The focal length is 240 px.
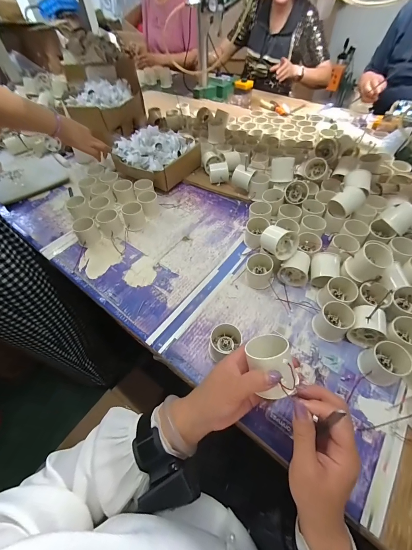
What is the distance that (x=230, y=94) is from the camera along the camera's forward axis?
3.630 feet

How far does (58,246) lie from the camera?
602 millimetres

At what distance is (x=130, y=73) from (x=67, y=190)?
20.25 inches

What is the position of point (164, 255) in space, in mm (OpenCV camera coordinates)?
(-98, -46, 568)

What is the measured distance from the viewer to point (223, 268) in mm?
534

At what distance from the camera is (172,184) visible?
2.308ft

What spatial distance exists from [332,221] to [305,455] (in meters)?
0.473

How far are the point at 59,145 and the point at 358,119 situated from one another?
104.0 cm

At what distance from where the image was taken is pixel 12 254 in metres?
0.589

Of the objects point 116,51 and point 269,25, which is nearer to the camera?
point 116,51

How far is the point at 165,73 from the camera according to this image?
1.325m

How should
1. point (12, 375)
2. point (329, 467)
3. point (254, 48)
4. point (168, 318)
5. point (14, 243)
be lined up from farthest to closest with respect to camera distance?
1. point (254, 48)
2. point (12, 375)
3. point (14, 243)
4. point (168, 318)
5. point (329, 467)

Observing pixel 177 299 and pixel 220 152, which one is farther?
pixel 220 152

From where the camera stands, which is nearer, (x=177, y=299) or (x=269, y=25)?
(x=177, y=299)

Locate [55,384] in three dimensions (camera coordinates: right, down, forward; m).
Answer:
(-0.778, 0.566, 1.261)

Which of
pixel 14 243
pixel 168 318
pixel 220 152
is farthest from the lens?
pixel 220 152

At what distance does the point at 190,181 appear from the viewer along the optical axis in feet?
2.378

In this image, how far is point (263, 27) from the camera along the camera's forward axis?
123.9cm

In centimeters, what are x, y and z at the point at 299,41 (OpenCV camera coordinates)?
(47.2, -117.5, 122.6)

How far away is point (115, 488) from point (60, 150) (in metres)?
0.962

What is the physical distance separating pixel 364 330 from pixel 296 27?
1.537 m

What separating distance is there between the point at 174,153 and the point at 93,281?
421 mm
